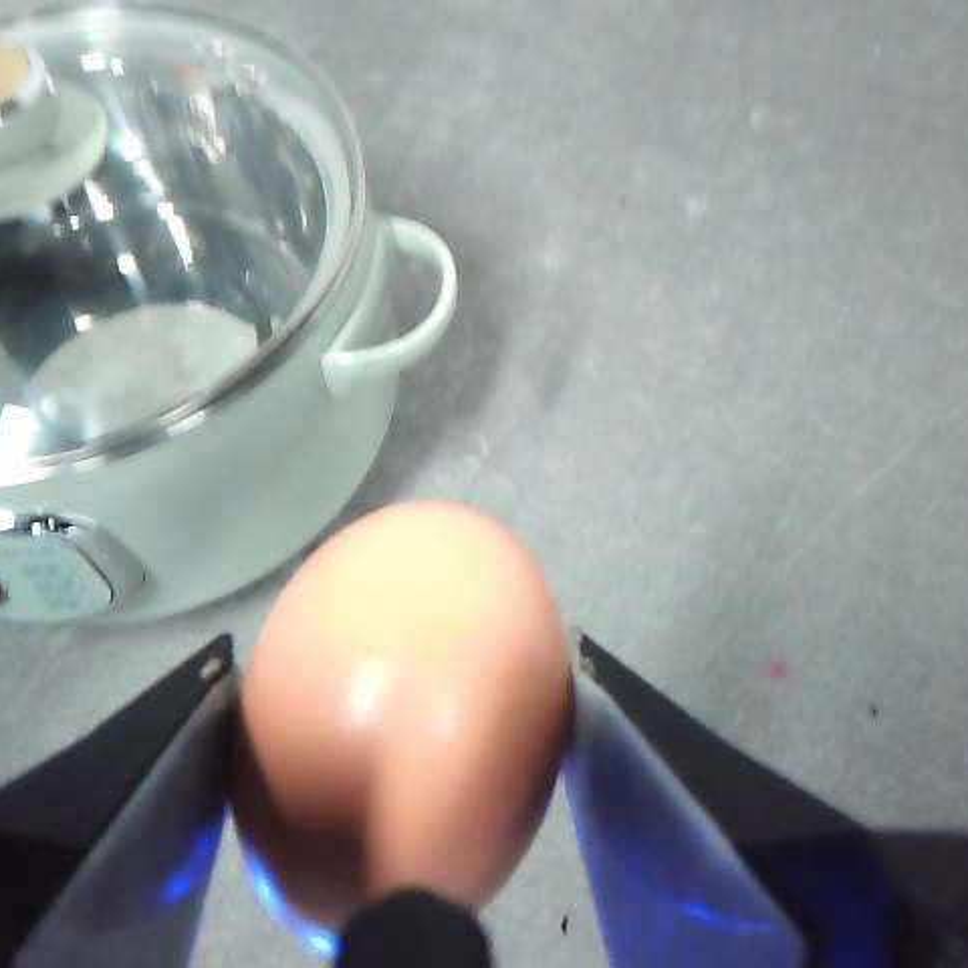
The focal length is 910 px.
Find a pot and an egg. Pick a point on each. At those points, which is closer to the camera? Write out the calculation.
Pot: pixel (75, 347), depth ≈ 46.7 cm
Egg: pixel (408, 686), depth ≈ 9.9 cm
Comparison: 9.9 < 46.7
Answer: egg
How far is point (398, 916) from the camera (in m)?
0.063
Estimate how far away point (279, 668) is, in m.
0.108
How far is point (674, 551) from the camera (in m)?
0.406
